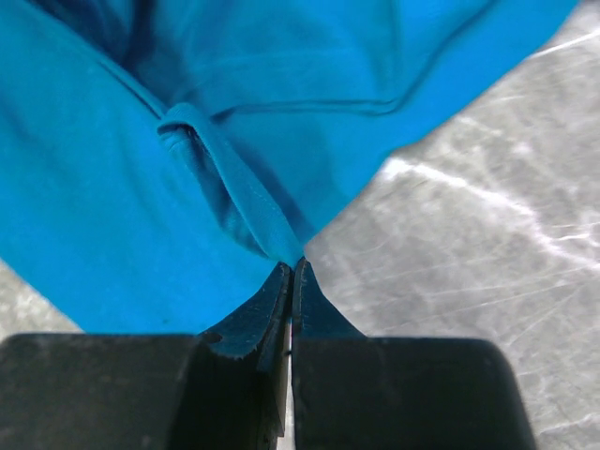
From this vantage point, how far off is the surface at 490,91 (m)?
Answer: 0.177
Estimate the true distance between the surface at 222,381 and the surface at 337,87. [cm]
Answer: 15.2
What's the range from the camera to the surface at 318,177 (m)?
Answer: 0.185
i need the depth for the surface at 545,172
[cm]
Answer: 18.7
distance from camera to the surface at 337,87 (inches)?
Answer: 6.7
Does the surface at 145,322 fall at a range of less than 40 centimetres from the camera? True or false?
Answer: True.
